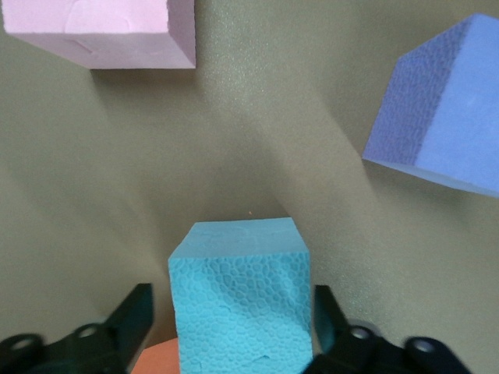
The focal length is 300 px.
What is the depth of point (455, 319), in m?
0.20
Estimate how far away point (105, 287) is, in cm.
19.1
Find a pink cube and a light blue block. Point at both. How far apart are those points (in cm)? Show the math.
Pink cube: pixel (99, 34), depth ≈ 11.5 cm
Light blue block: pixel (239, 273), depth ≈ 12.7 cm
Offset across the image ≈ 10.9 cm
Depth offset = 12.7 - 11.5 = 1.2 cm
Straight-line distance = sqrt(offset across the image^2 + depth offset^2) = sqrt(10.9^2 + 1.2^2) = 11.0 cm
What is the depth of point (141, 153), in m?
0.18
